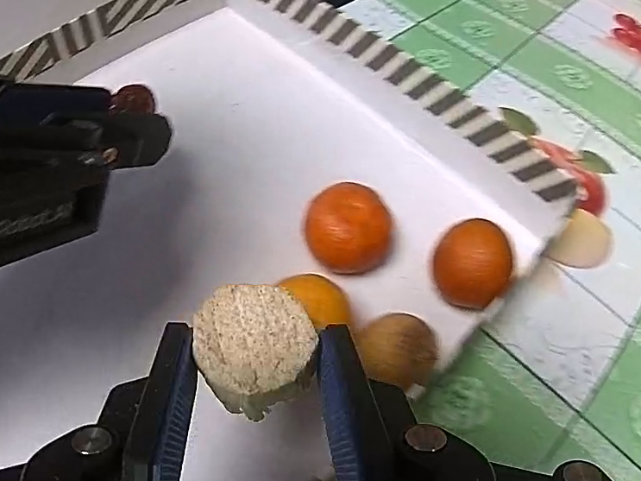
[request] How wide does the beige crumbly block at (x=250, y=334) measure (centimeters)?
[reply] 2.6 cm
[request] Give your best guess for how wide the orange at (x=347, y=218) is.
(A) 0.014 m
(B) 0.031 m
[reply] B
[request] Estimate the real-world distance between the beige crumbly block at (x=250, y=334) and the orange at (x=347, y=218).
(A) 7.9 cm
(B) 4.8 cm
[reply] A
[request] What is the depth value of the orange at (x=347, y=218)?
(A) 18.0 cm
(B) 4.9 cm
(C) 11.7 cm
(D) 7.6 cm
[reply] A
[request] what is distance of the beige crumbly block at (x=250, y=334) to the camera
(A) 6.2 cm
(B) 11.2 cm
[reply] B
